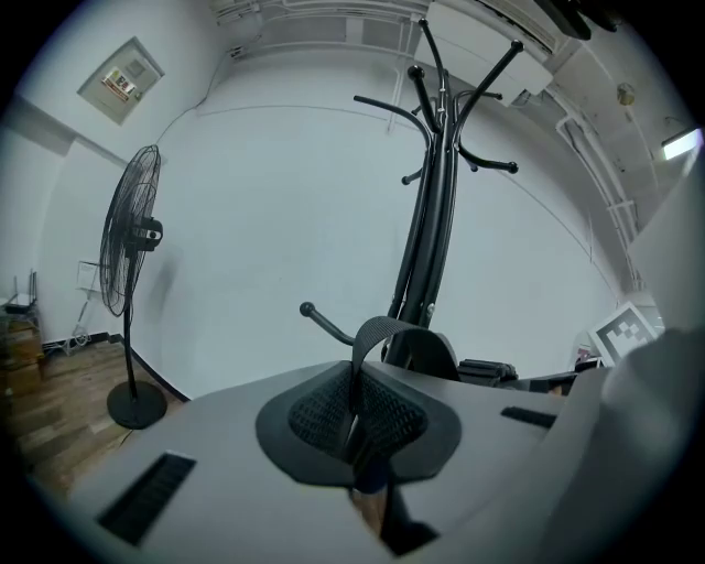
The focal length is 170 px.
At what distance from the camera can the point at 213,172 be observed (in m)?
0.769

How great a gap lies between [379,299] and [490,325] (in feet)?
2.329

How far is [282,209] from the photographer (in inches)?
30.39

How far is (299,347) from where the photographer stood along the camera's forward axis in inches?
29.45

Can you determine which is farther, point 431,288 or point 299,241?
point 299,241

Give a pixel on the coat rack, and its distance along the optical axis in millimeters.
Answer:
[432,199], 200 millimeters

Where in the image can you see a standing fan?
[130,237]

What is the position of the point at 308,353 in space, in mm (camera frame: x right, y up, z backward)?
(-206, -350, -749)

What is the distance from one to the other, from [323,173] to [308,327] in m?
0.792

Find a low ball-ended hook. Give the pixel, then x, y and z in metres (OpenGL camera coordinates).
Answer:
(312, 314), at (-0.054, -0.046, -0.219)

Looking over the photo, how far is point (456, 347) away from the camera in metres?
0.783

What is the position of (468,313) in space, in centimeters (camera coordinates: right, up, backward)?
(63.5, -18.2, -79.3)

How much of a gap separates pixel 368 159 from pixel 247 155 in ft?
2.425

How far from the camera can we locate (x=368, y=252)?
2.548ft

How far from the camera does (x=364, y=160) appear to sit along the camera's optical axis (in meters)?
0.802

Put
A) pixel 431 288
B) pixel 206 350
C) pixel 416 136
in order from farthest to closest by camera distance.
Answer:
1. pixel 416 136
2. pixel 206 350
3. pixel 431 288

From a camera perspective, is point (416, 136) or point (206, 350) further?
point (416, 136)

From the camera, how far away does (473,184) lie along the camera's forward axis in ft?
2.724

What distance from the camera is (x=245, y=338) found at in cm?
73.9

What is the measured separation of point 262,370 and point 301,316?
14.56 inches
